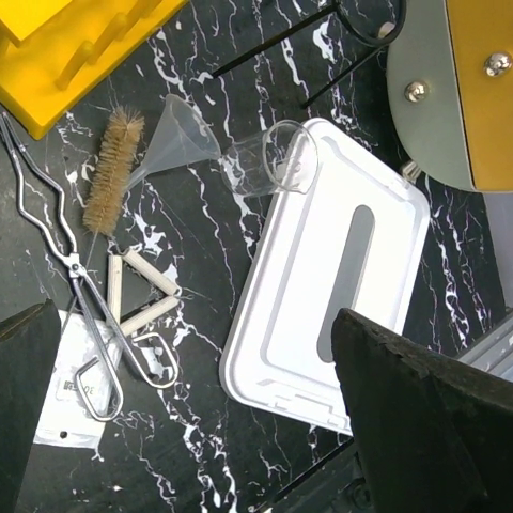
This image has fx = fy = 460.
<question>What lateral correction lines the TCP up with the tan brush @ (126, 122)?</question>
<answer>left: 5.2 cm</answer>
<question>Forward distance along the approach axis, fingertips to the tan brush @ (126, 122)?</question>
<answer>21.9 cm</answer>
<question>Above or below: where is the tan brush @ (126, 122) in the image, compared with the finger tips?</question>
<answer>above</answer>
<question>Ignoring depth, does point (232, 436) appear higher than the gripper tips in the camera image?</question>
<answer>no</answer>
